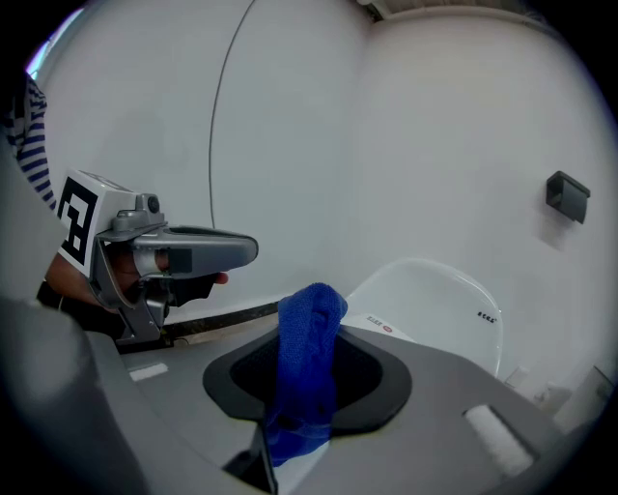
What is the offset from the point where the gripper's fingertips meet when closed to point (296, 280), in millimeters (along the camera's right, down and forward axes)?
(-72, 150, 809)

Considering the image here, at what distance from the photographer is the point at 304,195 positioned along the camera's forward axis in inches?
28.94

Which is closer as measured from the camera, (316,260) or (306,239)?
(306,239)

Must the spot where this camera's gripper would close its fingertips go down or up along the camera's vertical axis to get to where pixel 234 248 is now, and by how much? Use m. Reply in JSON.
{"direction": "up", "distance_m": 0.053}

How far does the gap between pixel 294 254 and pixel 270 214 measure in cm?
28.1

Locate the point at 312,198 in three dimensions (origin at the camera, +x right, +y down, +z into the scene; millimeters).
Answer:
(16, -275, 770)

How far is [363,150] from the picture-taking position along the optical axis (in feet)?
2.185

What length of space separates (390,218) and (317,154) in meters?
0.494

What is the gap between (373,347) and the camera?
6.4 cm

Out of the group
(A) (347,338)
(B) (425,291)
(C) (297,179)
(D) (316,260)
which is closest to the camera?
(A) (347,338)

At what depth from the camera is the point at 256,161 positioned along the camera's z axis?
52.6 cm

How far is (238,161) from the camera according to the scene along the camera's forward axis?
484mm

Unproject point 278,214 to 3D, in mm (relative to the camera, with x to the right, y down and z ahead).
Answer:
(-148, -168, 680)

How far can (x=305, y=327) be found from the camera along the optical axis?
8.3cm

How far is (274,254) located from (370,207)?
54.0cm

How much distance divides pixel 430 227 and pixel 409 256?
0.483 feet

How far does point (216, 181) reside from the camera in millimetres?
461

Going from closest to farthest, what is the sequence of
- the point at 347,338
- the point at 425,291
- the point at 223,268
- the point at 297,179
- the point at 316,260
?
the point at 347,338
the point at 223,268
the point at 425,291
the point at 297,179
the point at 316,260

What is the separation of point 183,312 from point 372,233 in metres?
0.964

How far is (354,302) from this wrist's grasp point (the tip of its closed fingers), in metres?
0.283

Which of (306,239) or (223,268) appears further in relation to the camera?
(306,239)

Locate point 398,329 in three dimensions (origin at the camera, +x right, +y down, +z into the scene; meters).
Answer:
(0.217, 0.196, 0.299)

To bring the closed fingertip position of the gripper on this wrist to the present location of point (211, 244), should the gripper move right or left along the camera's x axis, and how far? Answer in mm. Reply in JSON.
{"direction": "left", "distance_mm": 71}

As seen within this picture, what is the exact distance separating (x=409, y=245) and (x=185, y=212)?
0.892m

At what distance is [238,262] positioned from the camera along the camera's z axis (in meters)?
0.125

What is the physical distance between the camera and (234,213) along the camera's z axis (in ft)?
1.795
